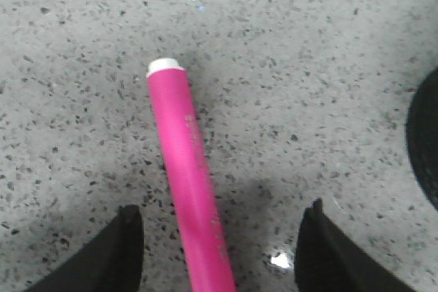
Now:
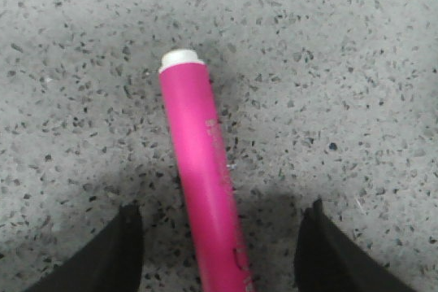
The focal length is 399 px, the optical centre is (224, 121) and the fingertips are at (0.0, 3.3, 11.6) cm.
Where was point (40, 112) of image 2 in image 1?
[48, 112]
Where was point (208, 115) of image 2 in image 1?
[188, 113]
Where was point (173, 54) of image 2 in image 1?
[158, 62]
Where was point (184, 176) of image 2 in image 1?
[169, 164]
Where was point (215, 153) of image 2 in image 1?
[194, 142]
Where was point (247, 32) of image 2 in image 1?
[220, 44]
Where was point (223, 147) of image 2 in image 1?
[201, 139]
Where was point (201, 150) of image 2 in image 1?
[181, 140]
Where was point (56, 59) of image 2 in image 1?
[61, 68]
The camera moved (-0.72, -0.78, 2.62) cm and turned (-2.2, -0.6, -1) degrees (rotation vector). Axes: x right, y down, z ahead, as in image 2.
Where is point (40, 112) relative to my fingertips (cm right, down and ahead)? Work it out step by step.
In image 1: (48, 112)
Lens distortion: small
Without the rotation = (48, 112) rotated by (2.2, 0.6, 1) degrees = (53, 94)
Parallax in y = 94 - 112 = -18 px
Pixels from centre = 94 - 121 = -27 px
Depth = (focal length * move down - pixels from centre * move ahead) / parallax = (399 * (-0.78) - (-27) * 2.62) / (-18) = (-311.22 - (-70.74)) / (-18) = -240.48 / (-18) = 13.4 cm
Right of the camera = (x - centre x) * depth / focal length = (40 - 224) * 13.4 / 399 = -6.2 cm
Down from the camera = (y - centre y) * depth / focal length = (112 - 121) * 13.4 / 399 = -0.3 cm
Offset = (right, down, depth) - fingertips = (-6.2, -0.3, 13.4) - (0.0, 3.3, 11.6) = (-6.2, -3.6, 1.8) cm
Would closing now pinch that exact spot? no
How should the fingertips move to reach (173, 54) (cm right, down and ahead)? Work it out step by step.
In image 1: (158, 62)
Lens distortion: small
Without the rotation = (158, 62) rotated by (2.2, 0.6, 1) degrees = (163, 45)
Parallax in x = 163 - 173 = -10 px
Pixels from centre = 163 - 224 = -61 px
Depth = (focal length * move right - pixels from centre * move ahead) / parallax = (399 * (-0.72) - (-61) * 2.62) / (-10) = (-287.28 - (-159.82)) / (-10) = -127.46 / (-10) = 12.7 cm
Right of the camera = (x - centre x) * depth / focal length = (173 - 224) * 12.7 / 399 = -1.6 cm
Down from the camera = (y - centre y) * depth / focal length = (54 - 121) * 12.7 / 399 = -2.1 cm
Offset = (right, down, depth) - fingertips = (-1.6, -2.1, 12.7) - (0.0, 3.3, 11.6) = (-1.6, -5.4, 1.1) cm
Would closing now pinch that exact spot? no
